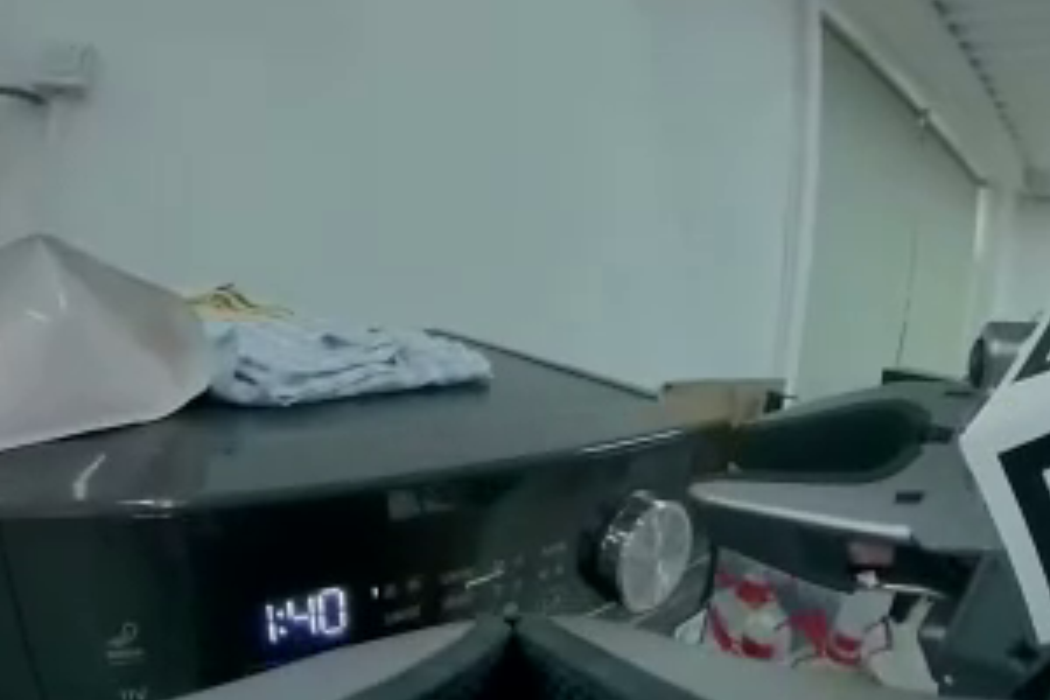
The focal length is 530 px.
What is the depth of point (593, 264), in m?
1.206
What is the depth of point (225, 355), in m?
0.272
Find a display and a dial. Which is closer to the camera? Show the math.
Display: pixel (299, 624), depth: about 18.0 cm
Dial: pixel (642, 561), depth: about 26.1 cm
Depths: 18.0 < 26.1
Closer to the camera: display
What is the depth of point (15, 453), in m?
0.166
